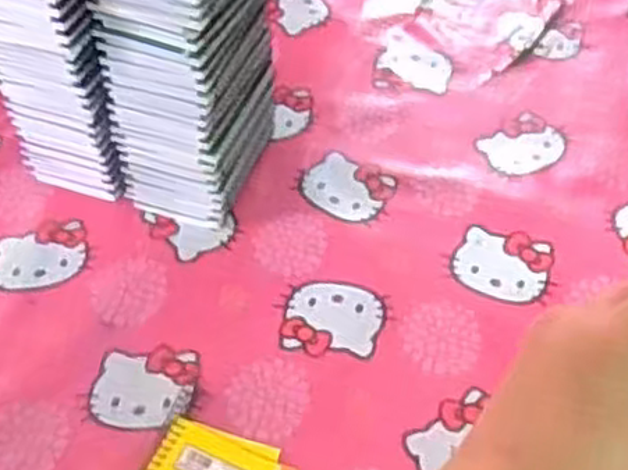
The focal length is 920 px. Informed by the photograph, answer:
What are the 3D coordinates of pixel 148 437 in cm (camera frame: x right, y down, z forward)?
(-12.0, 14.6, 66.5)

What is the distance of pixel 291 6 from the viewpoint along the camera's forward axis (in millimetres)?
987

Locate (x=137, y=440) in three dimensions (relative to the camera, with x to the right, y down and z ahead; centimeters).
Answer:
(-12.8, 14.8, 66.4)

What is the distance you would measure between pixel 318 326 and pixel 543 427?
17.18 inches

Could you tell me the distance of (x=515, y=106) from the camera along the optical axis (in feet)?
2.900

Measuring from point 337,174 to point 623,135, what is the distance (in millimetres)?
268

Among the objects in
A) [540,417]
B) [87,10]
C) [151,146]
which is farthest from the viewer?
[151,146]

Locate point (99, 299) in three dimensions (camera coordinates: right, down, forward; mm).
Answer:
(-174, 52, 746)

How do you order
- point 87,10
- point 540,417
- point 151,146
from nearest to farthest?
1. point 540,417
2. point 87,10
3. point 151,146

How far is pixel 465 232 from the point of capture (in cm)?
78.5

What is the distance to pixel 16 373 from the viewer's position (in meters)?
0.700

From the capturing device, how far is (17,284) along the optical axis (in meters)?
0.757

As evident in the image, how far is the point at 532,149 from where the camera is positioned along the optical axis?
0.842m

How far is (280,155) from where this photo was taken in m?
0.850

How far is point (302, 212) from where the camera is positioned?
2.631ft

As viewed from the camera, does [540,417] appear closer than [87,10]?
Yes

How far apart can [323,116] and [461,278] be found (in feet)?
0.741

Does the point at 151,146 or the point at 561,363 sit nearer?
the point at 561,363

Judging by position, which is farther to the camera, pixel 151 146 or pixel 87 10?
pixel 151 146

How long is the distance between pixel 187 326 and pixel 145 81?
7.66 inches

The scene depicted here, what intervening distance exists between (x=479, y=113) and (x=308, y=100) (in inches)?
6.51

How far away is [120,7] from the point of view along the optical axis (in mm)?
672

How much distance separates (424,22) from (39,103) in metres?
0.415
